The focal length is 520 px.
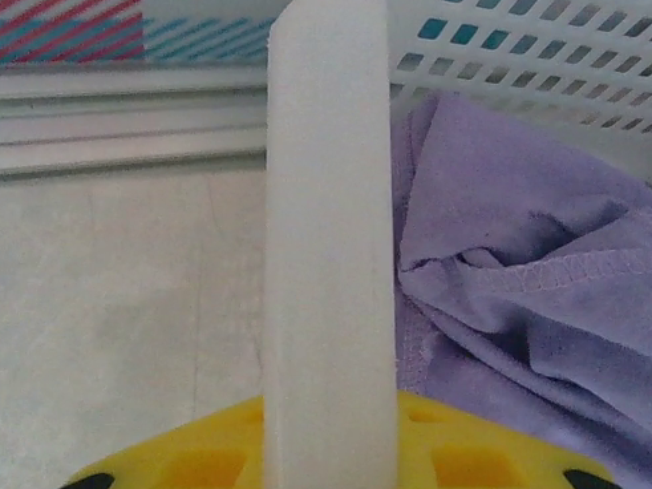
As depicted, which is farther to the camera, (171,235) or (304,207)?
(171,235)

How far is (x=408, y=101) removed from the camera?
6.99 inches

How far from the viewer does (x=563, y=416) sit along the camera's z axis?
159 mm

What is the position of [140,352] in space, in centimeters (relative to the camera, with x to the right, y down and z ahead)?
(-5.7, 3.3, 16.1)

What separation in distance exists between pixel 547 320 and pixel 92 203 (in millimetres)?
145

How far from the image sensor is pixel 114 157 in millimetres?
172

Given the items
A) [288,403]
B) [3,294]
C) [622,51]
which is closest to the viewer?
[288,403]

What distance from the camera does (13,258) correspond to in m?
0.15

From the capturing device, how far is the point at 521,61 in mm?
174

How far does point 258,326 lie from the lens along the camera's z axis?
0.568ft

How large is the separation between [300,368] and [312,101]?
0.111 feet

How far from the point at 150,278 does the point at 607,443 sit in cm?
14.8

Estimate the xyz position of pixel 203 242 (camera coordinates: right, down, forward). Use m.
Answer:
(-0.040, -0.001, 0.172)

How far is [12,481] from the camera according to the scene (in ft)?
0.48

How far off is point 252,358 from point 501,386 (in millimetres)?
79

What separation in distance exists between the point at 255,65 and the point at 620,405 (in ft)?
0.56

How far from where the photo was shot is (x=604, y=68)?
185mm

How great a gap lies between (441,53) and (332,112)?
0.369 ft

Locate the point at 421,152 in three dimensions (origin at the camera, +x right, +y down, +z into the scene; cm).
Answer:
(3.3, -3.2, 17.7)

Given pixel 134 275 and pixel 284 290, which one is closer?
pixel 284 290

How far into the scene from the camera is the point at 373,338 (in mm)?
66

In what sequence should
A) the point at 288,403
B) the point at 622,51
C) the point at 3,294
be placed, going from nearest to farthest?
the point at 288,403 < the point at 3,294 < the point at 622,51

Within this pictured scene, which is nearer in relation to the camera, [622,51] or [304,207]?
[304,207]
